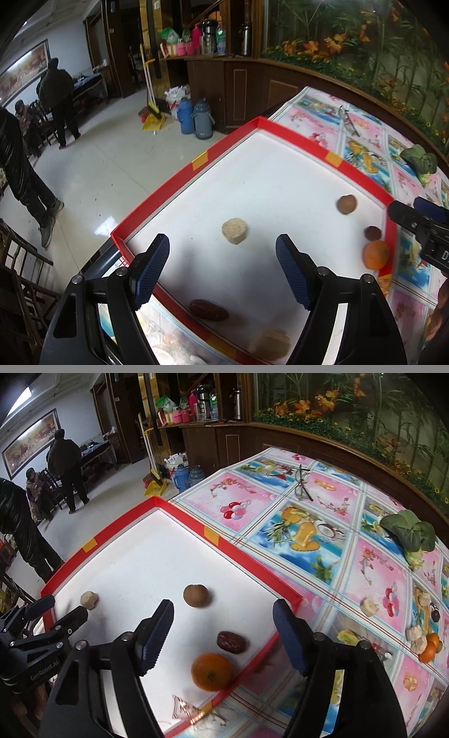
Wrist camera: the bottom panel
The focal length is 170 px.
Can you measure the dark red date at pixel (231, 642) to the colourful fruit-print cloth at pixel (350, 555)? The actual distance between the dark red date at pixel (231, 642) and the colourful fruit-print cloth at pixel (350, 555) is close to 0.200 meters.
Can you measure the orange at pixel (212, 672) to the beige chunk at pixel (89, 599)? The actual distance between the orange at pixel (212, 672) and the beige chunk at pixel (89, 599) is close to 0.161 meters.
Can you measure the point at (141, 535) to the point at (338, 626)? The actual distance between the point at (141, 535) and the point at (338, 626) is close to 0.275 meters.
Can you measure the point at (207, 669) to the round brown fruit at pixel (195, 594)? The actual distance between the point at (207, 669) and the round brown fruit at pixel (195, 594) is close to 0.068 meters.
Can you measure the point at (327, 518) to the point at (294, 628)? The actual distance between the point at (327, 518) and the point at (294, 628) is close to 0.238 meters.
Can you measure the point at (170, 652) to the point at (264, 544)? The actual distance between the point at (170, 652) and the point at (264, 544) is close to 0.167 meters.
